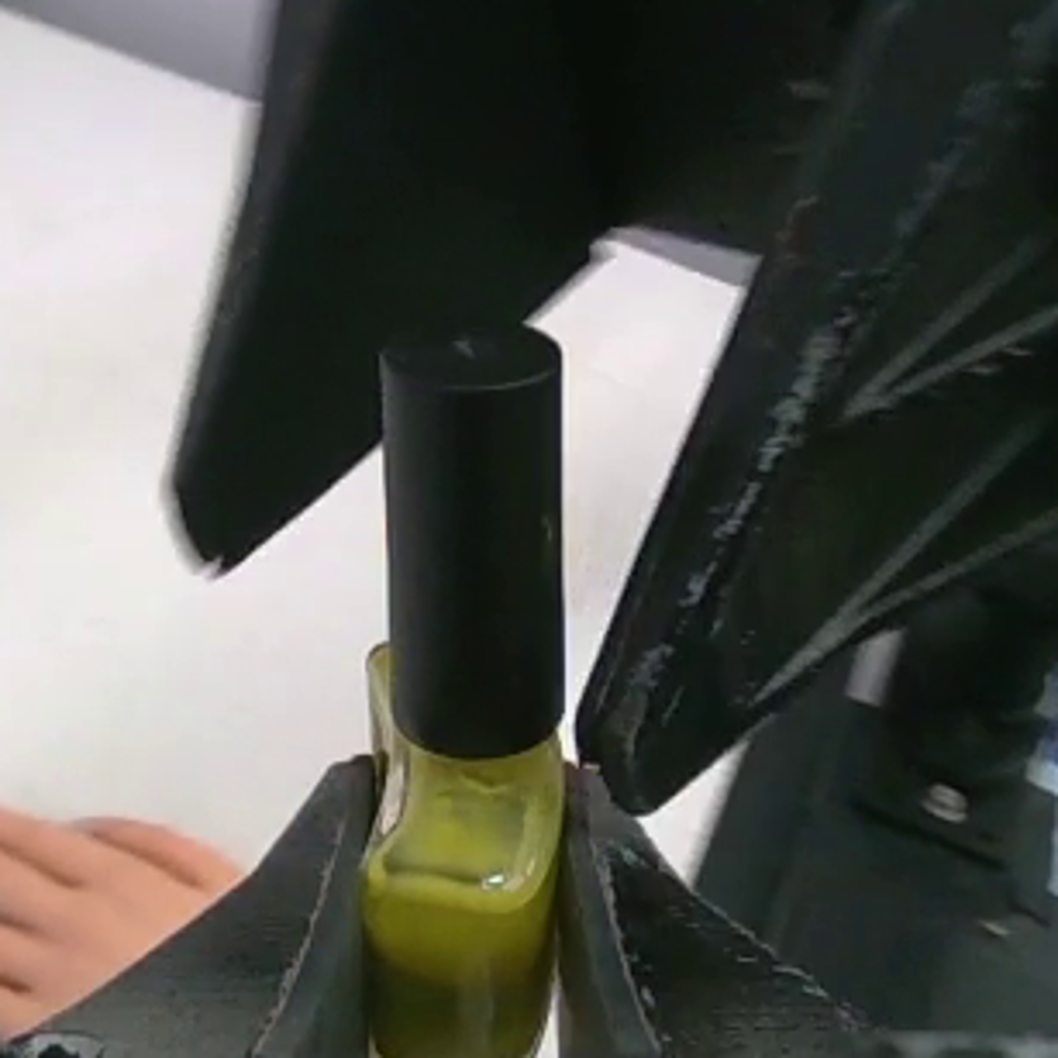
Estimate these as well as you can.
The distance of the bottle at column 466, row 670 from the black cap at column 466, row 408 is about 23 millimetres.
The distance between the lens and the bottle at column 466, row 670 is 113 millimetres.
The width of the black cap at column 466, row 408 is 14 millimetres.
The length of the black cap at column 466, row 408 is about 35 millimetres.
